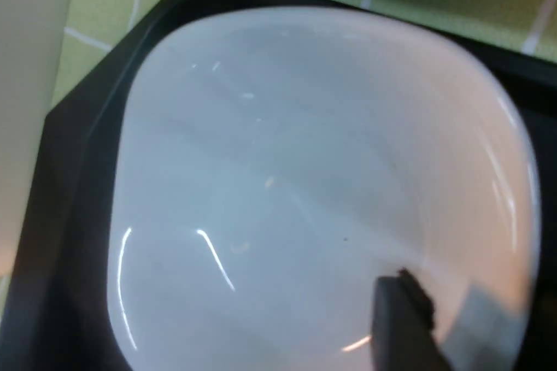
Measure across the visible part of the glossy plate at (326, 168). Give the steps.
Actual size ≈ 12.4 cm
Edge pixels: (115, 189), (537, 189)
Size in pixels = 537 − 115 = 422 px
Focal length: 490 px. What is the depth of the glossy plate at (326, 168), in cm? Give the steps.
Depth = focal length × actual size ÷ size in pixels = 490 × 12.4 ÷ 422 = 14.4 cm
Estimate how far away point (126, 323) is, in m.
0.163
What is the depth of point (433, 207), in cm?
13.0
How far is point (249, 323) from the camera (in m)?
0.163
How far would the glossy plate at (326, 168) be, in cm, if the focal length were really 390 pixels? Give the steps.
Depth = focal length × actual size ÷ size in pixels = 390 × 12.4 ÷ 422 = 11.5 cm
